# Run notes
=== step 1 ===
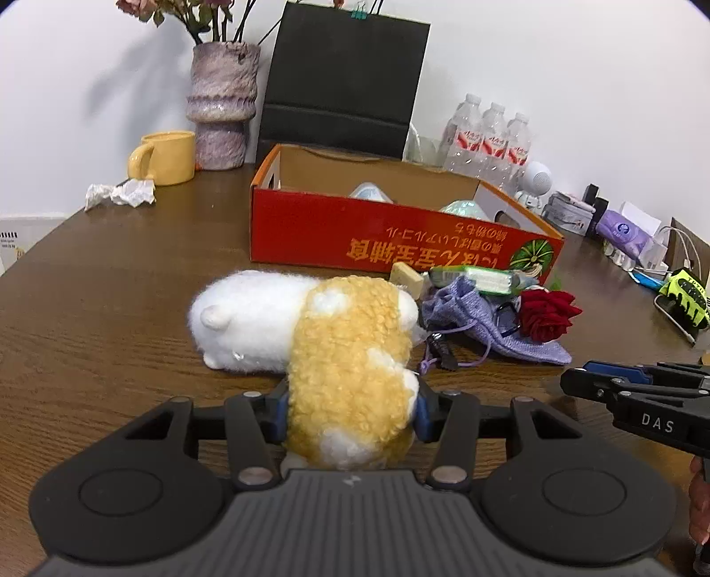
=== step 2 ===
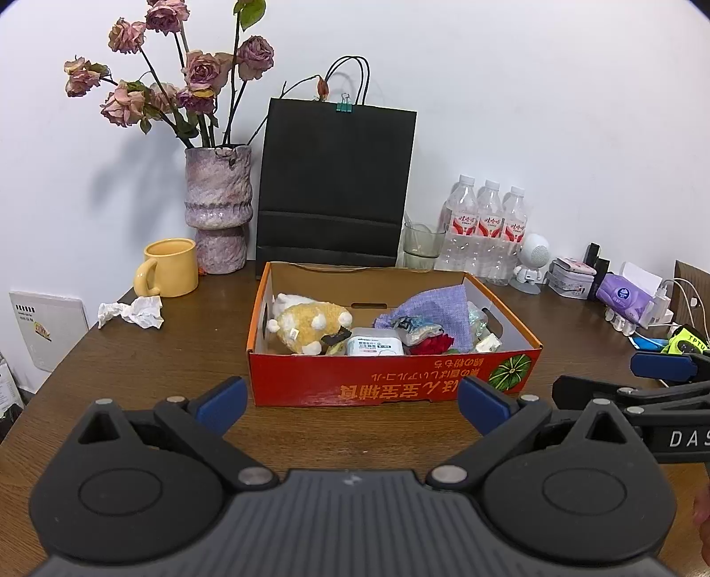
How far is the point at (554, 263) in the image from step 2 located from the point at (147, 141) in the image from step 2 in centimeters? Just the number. 101.4
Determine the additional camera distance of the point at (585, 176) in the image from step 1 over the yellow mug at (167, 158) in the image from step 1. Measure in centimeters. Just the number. 27.3
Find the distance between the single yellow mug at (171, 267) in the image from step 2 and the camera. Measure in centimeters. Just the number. 47.8
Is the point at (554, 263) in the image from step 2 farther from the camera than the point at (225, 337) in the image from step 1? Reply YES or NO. YES
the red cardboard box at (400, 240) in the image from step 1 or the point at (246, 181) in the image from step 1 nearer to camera red cardboard box at (400, 240) in the image from step 1
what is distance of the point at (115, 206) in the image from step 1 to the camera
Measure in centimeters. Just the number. 35.7
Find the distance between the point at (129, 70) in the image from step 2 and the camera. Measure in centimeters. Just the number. 47.5
